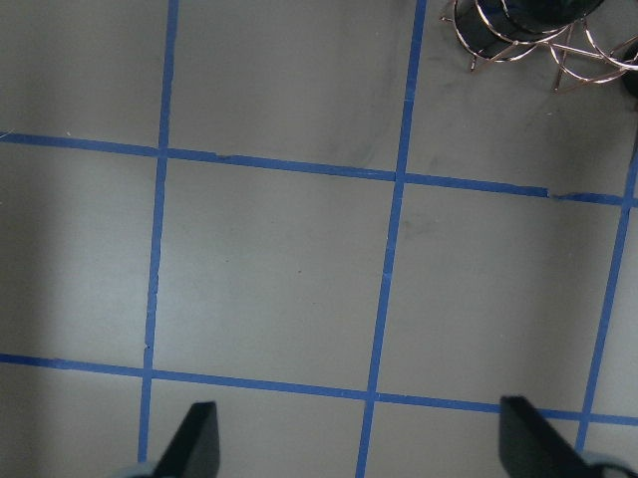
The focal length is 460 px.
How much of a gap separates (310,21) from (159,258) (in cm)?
28.6

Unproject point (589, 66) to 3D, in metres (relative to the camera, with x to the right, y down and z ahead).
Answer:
(0.264, -0.170, 0.457)

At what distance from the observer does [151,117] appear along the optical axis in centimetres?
46.5

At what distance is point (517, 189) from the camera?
0.473 m

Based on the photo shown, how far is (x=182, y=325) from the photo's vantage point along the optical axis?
1.620 ft

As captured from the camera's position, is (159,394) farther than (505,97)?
Yes

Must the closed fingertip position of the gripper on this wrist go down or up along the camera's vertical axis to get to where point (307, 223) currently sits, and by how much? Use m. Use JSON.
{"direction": "up", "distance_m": 0.073}

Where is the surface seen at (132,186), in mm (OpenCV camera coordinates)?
(-199, -51, 474)

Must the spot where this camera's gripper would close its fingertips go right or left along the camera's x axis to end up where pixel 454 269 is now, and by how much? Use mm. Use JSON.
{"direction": "right", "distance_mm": 125}

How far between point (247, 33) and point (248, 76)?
0.134ft

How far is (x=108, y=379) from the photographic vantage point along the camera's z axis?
0.502 m

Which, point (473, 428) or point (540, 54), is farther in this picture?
point (473, 428)

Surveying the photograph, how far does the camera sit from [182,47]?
0.456 m

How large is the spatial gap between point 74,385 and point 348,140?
0.398m

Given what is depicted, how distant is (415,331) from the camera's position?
1.619 feet

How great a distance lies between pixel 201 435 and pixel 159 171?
15.42 inches

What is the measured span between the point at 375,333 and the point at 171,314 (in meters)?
0.218

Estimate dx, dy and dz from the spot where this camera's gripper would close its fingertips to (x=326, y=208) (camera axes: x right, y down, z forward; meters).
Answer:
(-0.009, -0.088, 0.317)

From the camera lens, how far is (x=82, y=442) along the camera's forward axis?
51.2cm

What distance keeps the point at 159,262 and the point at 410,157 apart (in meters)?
0.283

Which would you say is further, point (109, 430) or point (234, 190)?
point (109, 430)

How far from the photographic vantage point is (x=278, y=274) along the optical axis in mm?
486

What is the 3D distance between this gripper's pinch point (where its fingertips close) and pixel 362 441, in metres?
0.390

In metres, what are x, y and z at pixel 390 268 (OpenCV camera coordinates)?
(0.069, 0.034, 0.485)

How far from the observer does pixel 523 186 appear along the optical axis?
0.473 metres
